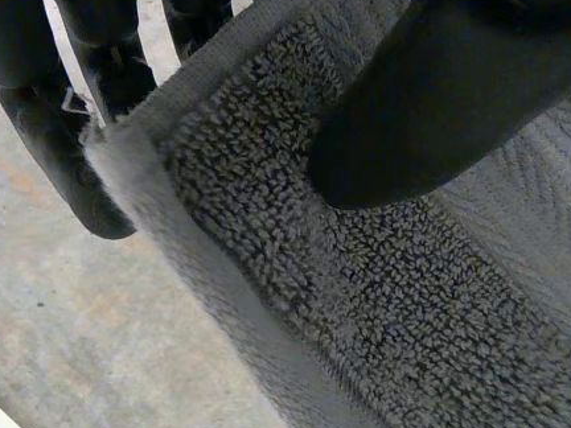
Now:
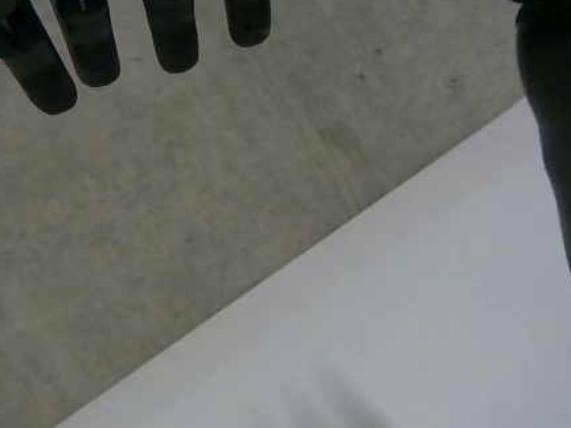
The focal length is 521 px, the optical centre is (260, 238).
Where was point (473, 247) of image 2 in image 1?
out of view
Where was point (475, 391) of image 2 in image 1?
out of view
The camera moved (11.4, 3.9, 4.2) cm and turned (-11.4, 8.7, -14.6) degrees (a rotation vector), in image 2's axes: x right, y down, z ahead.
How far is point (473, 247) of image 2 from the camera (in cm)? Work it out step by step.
Same point in image 1: out of view, so can't triangulate
Depth by eye ≈ 43.6 cm
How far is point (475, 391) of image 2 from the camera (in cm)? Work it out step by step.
Same point in image 1: out of view, so can't triangulate
Depth by eye ≈ 28.6 cm
